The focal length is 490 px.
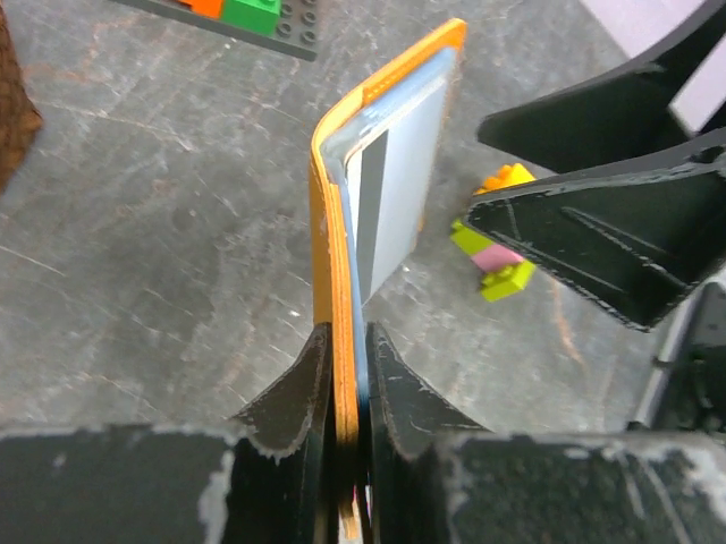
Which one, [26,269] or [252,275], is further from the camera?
[252,275]

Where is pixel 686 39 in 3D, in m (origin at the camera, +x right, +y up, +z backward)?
(0.144, 0.104, -0.218)

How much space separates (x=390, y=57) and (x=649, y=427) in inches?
12.90

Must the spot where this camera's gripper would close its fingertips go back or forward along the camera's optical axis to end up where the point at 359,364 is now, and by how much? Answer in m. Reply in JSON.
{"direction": "back", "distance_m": 0.046}

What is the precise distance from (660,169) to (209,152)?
217 millimetres

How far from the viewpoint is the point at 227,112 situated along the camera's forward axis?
0.932ft

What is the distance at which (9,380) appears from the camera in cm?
20.1

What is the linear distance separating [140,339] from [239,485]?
0.721 feet

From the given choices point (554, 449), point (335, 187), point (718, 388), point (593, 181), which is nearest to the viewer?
point (554, 449)

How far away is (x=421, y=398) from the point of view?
8.8cm

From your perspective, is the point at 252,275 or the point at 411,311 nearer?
the point at 252,275

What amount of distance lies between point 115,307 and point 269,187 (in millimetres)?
105

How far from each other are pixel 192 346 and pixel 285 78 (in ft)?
0.583

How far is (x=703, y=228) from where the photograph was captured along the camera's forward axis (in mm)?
165

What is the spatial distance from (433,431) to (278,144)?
0.819 ft

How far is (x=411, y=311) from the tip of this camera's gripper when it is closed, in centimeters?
15.2

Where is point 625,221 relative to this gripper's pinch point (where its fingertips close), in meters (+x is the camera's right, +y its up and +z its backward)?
(0.096, 0.037, -0.023)

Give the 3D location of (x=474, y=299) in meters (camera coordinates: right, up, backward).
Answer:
(0.073, -0.018, -0.322)

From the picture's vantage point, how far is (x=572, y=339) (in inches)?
13.76

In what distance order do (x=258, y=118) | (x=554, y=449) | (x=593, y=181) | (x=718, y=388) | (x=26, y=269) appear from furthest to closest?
(x=718, y=388) > (x=258, y=118) > (x=26, y=269) > (x=593, y=181) > (x=554, y=449)

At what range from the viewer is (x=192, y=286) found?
24.6 centimetres

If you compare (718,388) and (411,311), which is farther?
(718,388)

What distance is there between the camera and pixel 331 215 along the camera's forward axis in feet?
0.352

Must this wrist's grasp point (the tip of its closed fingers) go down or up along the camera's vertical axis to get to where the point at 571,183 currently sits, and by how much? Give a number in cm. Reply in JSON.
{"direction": "up", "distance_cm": 5.0}

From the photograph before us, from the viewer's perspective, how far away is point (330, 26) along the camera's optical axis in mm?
340

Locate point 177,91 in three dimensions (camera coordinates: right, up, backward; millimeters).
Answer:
(-105, 102, -274)

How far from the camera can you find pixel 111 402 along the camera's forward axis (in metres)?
0.215
